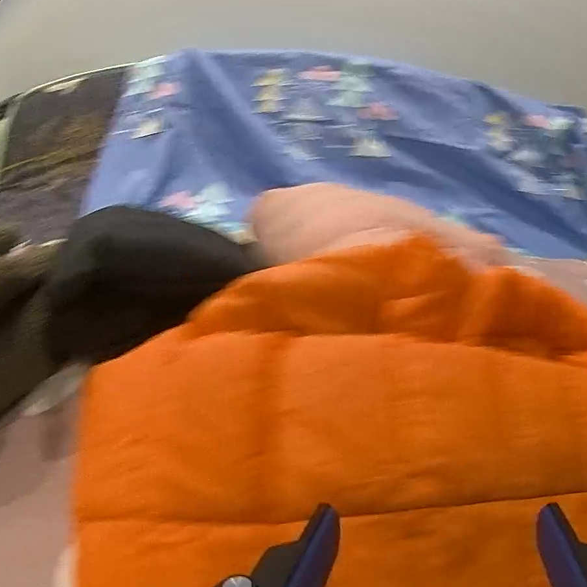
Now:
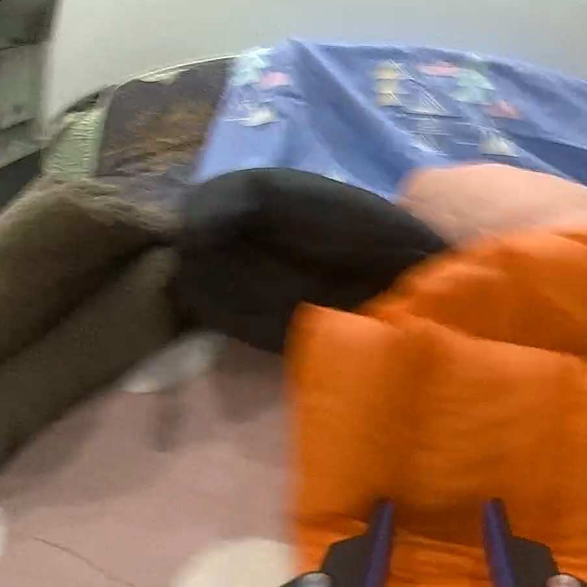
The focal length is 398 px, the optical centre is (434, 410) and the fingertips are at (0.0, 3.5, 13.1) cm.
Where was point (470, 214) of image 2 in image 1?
[283, 236]
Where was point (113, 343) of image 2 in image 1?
[11, 375]
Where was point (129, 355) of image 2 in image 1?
[24, 384]
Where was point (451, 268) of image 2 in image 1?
[216, 301]
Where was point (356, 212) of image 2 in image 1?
[178, 255]
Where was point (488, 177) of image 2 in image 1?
[306, 201]
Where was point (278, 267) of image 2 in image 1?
[118, 310]
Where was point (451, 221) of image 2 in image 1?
[265, 245]
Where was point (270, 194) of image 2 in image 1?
[111, 252]
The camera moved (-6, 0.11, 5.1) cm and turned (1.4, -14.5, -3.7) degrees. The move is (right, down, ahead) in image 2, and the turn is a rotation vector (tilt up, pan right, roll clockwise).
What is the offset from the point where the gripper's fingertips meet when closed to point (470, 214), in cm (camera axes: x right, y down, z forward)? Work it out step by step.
Match in image 1: (283, 236)
Lens distortion: too large to triangulate
Estimated depth: about 26.8 cm
Right of the camera: about 2.6 cm
Down from the camera: about -14.5 cm
From the fingertips = (right, down, depth) - fingertips = (2.6, -14.5, 26.8) - (0.0, 3.5, 13.1) = (2.6, -18.0, 13.7) cm
Between the fingers? no
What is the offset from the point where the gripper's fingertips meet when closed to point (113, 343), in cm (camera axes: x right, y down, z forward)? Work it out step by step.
Match in image 1: (11, 375)
Lens distortion: too large to triangulate
Estimated depth: about 17.7 cm
Right of the camera: about -19.2 cm
Down from the camera: about -4.0 cm
From the fingertips = (right, down, depth) - fingertips = (-19.2, -4.0, 17.7) - (0.0, 3.5, 13.1) = (-19.2, -7.5, 4.6) cm
Between the fingers? no
